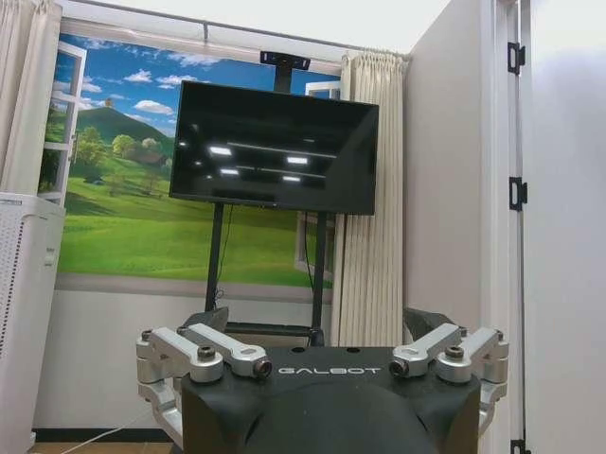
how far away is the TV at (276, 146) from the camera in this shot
1.73 metres
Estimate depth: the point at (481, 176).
1.37 metres
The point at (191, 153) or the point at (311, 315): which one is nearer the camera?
The point at (191, 153)
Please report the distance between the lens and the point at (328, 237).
1.97 metres
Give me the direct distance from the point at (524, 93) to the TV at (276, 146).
1.01 metres
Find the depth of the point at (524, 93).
1.31 metres
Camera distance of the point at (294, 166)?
1.73 metres
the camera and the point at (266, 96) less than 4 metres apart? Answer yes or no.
Yes
